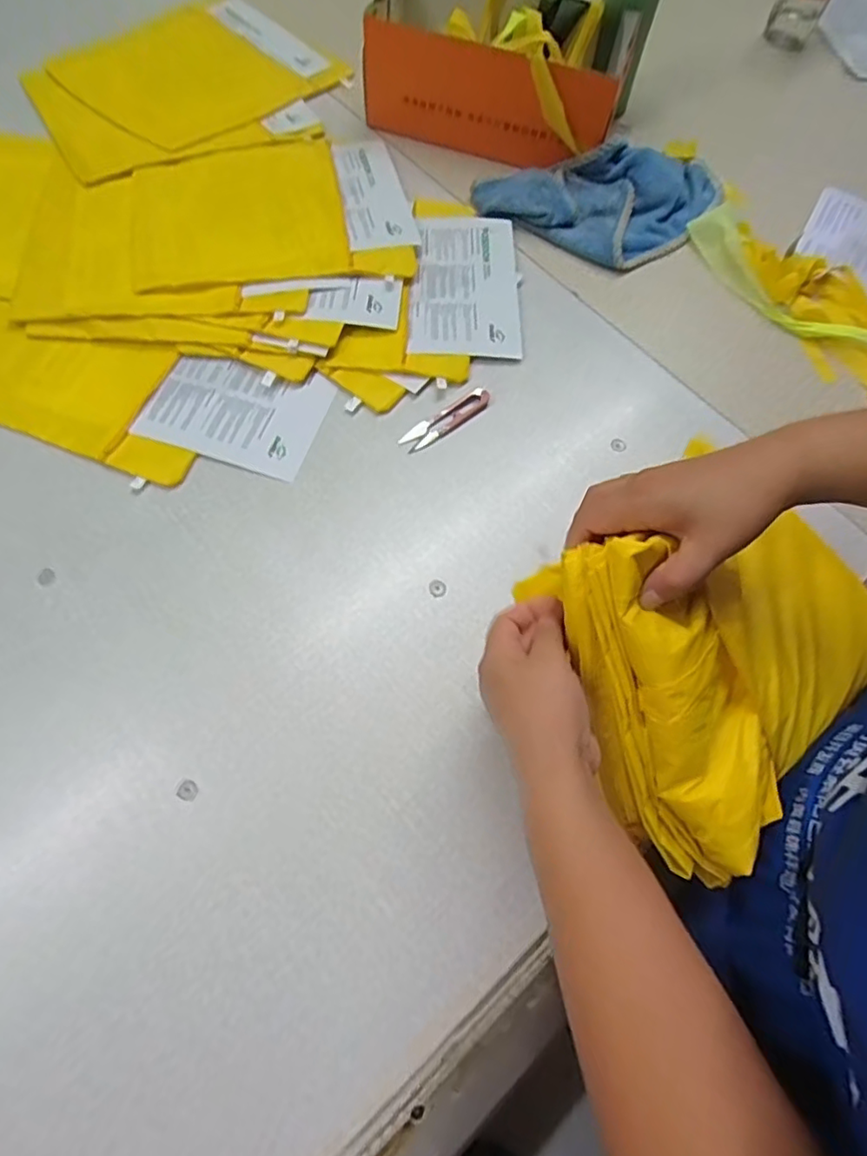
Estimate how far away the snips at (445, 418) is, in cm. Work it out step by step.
Edges: (400, 446), (489, 393)
Actual size ≈ 10.1 cm
Apparent size = √((489 - 400)² + (446 - 393)²) = 104 px
Focal length ≈ 580 px
Distance from the camera = focal length × actual size / apparent size = 580 × 10.1 / 104 = 56.3 cm
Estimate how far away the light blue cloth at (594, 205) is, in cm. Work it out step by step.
Edges: (470, 195), (720, 197)
Actual size ≈ 29.7 cm
Apparent size = √((720 - 470)² + (197 - 195)²) = 250 px
Distance from the camera = focal length × actual size / apparent size = 580 × 29.7 / 250 = 68.9 cm
